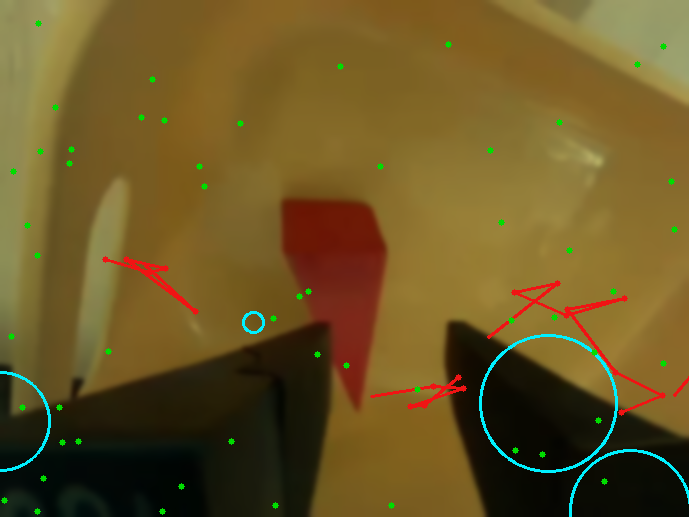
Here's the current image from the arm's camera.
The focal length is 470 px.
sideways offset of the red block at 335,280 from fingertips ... 1.3 centimeters to the left
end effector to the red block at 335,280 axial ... 1.3 centimeters
